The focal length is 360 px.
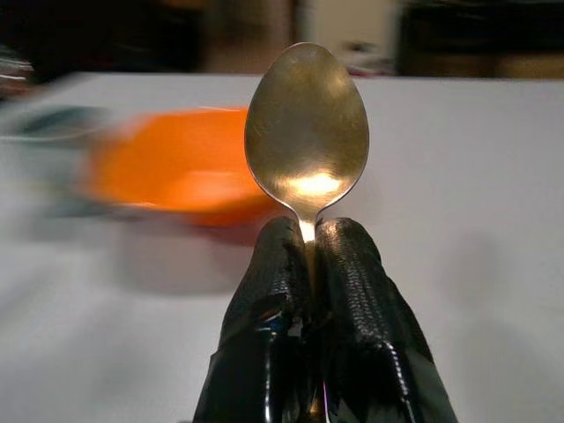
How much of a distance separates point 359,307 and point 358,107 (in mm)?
81

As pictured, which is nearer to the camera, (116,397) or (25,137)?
(116,397)

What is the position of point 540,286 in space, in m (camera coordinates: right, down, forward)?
(0.178, 0.055, 0.244)

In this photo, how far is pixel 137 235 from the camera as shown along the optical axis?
305mm

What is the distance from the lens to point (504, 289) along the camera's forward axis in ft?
0.797

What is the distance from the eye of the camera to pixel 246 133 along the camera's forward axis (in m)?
0.124

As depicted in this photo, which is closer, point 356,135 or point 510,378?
point 356,135

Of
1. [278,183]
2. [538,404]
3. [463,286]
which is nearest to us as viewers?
[278,183]

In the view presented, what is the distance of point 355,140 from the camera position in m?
0.121

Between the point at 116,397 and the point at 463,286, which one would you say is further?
the point at 463,286

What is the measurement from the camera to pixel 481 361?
20.1cm

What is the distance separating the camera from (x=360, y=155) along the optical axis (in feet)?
0.398

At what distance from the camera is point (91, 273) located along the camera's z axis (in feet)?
0.890

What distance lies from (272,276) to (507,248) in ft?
0.904

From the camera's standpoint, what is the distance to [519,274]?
0.254 m

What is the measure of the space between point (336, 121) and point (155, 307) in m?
0.186

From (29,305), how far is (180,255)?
106 millimetres

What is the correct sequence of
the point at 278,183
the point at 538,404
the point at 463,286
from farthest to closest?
1. the point at 463,286
2. the point at 538,404
3. the point at 278,183

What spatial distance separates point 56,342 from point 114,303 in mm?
39

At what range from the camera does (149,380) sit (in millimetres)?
198

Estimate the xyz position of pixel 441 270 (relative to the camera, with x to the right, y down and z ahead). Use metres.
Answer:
(0.117, 0.047, 0.260)

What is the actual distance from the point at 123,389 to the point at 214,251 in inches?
4.55

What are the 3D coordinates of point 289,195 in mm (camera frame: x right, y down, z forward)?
(3, -4, 120)
